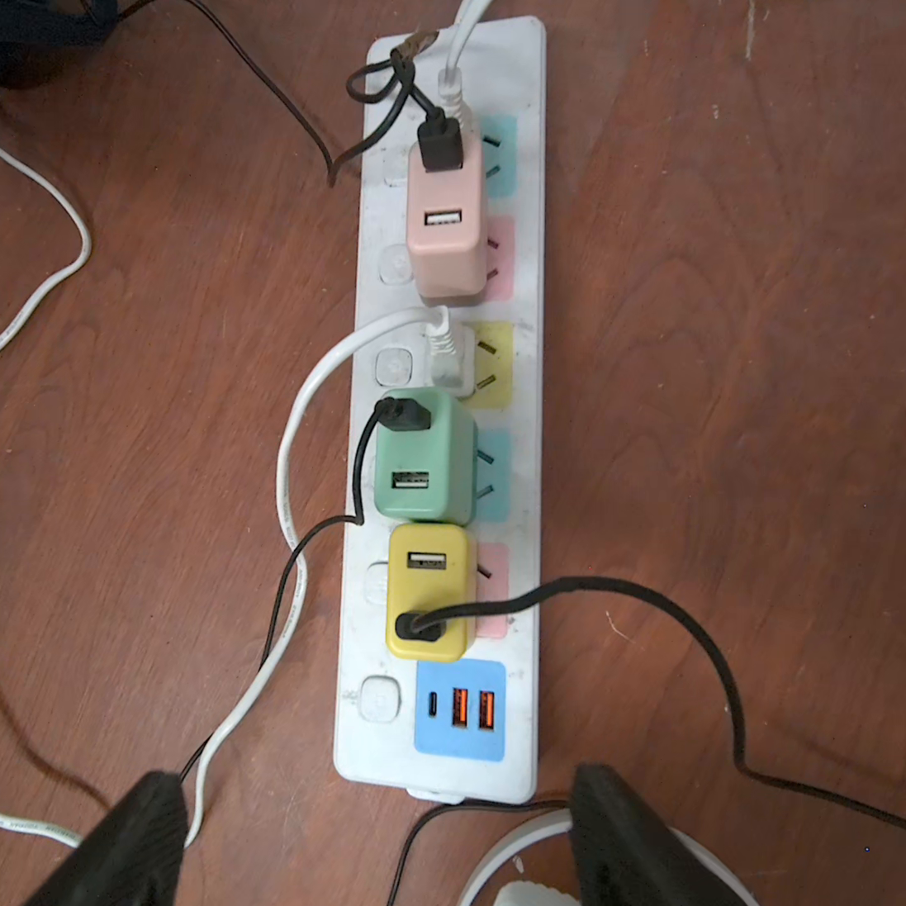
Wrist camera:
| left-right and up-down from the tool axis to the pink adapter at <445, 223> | right 0.7 inches, up 3.2 inches |
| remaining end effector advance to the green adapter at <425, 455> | 3.9 inches |
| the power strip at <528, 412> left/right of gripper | right |
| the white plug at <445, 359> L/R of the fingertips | right |
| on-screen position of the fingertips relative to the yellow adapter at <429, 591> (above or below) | below |
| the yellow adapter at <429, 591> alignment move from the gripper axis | right 0.5 inches, down 0.9 inches |
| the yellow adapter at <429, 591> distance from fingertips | 3.6 inches |
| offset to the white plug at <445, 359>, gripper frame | right 0.7 inches, up 1.5 inches, forward 5.5 inches |
